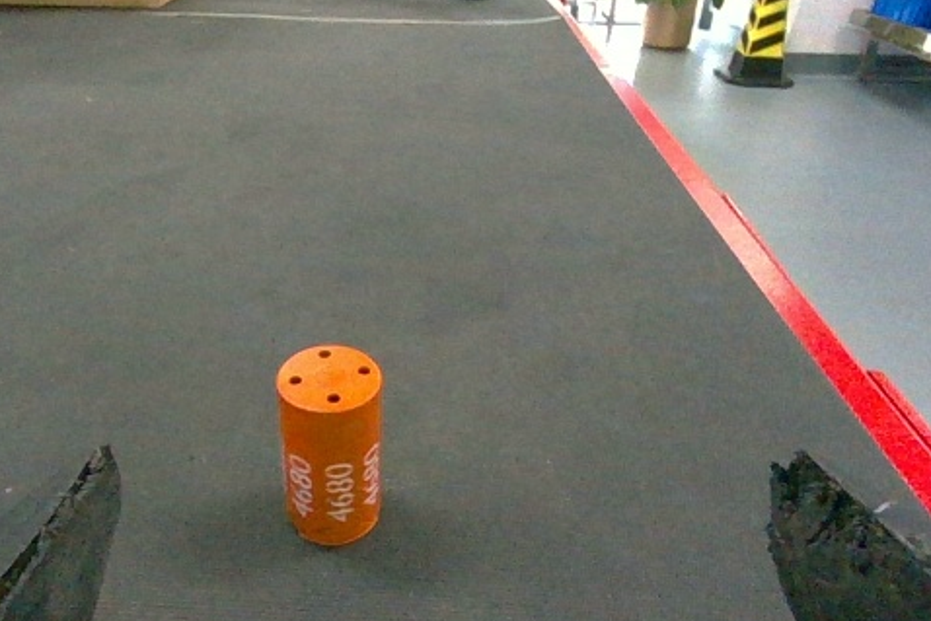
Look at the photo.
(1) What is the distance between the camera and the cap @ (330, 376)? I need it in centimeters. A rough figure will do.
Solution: 32 cm
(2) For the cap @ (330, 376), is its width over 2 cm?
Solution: Yes
